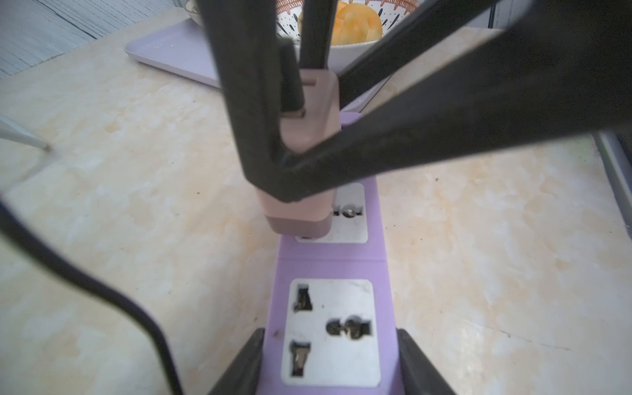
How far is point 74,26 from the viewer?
0.376 m

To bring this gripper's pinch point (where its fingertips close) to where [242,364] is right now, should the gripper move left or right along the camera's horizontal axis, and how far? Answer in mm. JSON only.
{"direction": "left", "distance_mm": 23}

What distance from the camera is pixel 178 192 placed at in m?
0.159

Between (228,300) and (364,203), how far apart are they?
8.4 cm

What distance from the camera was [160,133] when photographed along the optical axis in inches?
7.90

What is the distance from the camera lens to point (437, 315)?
4.26 inches

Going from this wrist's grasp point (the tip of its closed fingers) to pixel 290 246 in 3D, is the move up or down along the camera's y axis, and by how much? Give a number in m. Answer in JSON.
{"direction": "up", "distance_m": 0.033}

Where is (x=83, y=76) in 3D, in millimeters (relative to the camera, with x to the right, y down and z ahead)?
(-291, -146, 272)

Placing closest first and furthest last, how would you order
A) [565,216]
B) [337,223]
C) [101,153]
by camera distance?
[337,223] < [565,216] < [101,153]

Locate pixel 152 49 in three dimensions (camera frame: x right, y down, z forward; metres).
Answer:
(-0.234, -0.201, 0.309)

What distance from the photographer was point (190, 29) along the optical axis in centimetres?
35.0

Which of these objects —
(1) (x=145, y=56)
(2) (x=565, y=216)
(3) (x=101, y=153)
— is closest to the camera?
(2) (x=565, y=216)

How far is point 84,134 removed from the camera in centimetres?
20.3

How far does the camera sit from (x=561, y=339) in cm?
10.1

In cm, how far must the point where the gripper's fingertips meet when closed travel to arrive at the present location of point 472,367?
6.9

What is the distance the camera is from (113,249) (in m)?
0.135

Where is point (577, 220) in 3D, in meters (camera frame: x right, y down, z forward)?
(0.160, 0.010, 0.137)

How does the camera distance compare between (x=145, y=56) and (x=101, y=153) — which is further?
(x=145, y=56)

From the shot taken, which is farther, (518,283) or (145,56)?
(145,56)

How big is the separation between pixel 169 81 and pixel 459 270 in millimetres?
333

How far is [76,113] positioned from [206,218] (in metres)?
0.212

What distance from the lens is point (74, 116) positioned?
0.222 metres

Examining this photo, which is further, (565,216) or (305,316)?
(565,216)

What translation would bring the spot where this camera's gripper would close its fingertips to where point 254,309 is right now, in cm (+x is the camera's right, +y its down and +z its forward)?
(-3.3, 0.0, 1.7)

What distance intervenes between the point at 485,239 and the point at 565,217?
58 mm

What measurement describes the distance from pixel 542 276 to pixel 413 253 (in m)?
0.067

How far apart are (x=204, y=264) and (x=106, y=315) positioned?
0.050m
